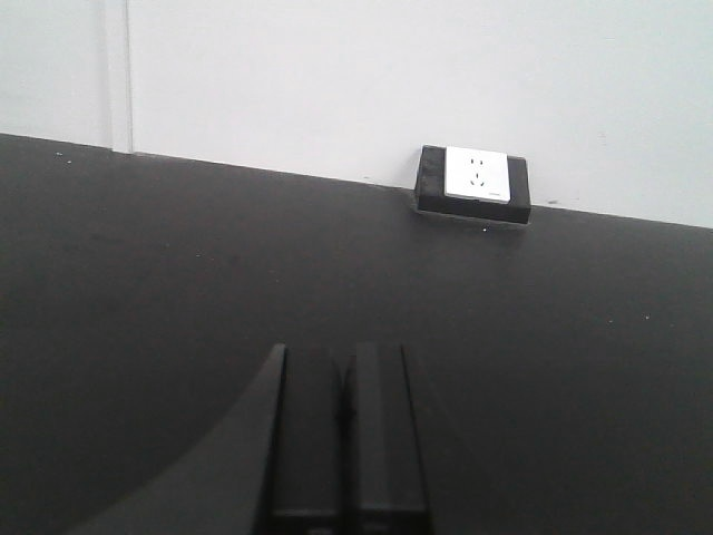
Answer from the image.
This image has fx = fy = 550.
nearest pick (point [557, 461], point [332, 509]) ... Point [332, 509].
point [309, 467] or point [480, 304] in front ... Point [309, 467].
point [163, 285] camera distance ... 47.5 centimetres.
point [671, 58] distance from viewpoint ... 71.4 centimetres.
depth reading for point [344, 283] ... 51.8 centimetres.
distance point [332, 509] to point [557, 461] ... 31.5 centimetres.
